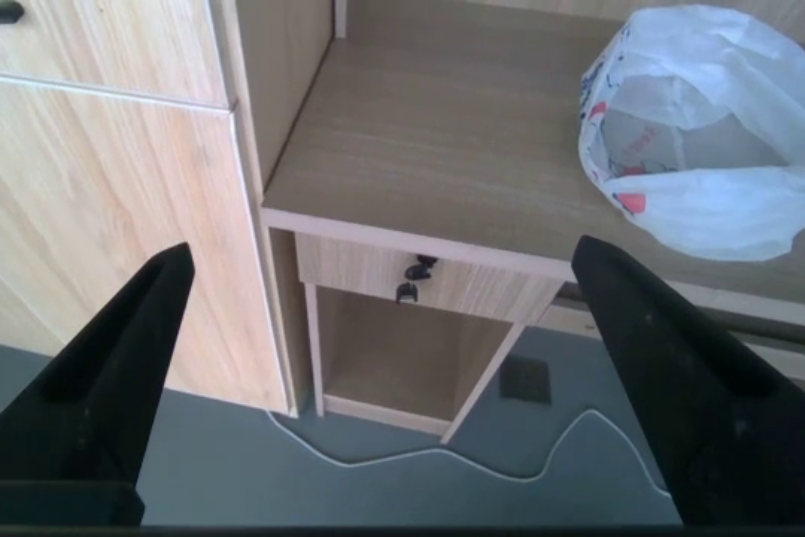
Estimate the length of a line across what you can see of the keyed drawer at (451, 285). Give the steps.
True span ≈ 28.4 cm
Endpoints: (299, 257), (548, 303)
Span in the image = √((548 - 299)² + (303 - 257)²) = 253 px
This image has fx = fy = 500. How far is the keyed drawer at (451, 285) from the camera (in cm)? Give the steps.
Depth = focal length · true span / span in the image = 500 · 28.4 / 253 = 56.1 cm
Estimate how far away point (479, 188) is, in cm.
51.8
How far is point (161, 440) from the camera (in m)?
1.058
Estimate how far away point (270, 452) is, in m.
1.050
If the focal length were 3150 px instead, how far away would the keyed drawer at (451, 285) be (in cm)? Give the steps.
Depth = focal length · true span / span in the image = 3150 · 28.4 / 253 = 353.6 cm
